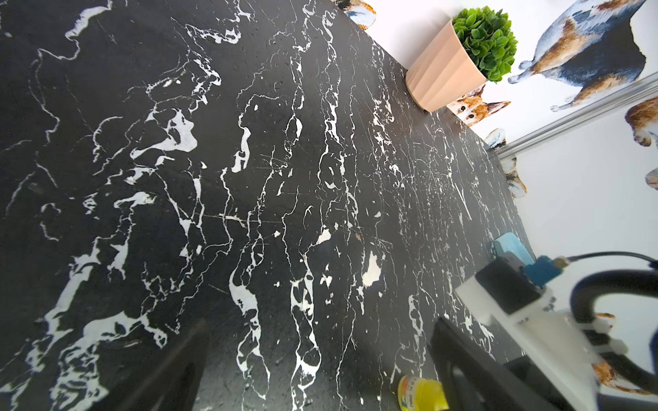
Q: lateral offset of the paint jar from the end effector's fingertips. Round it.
10 centimeters right.
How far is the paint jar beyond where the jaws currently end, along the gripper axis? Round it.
5 centimeters.
